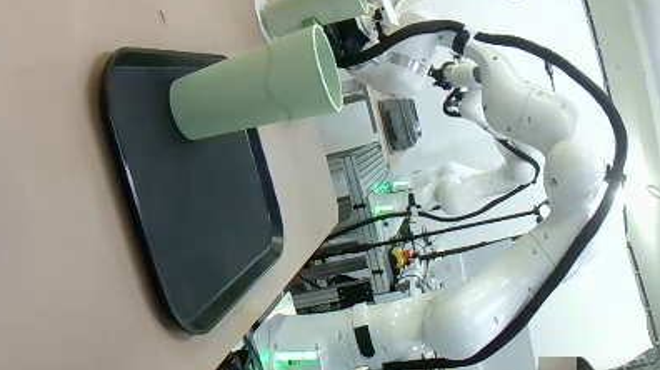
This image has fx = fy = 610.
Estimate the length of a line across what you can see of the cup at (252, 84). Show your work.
Actual size: about 6.8 cm
Endpoints: (246, 54), (262, 124)
Size in the image = sqrt((262 - 246)^2 + (124 - 54)^2) = 72 px
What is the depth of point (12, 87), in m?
0.357
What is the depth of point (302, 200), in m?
0.996
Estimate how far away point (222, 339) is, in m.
0.598
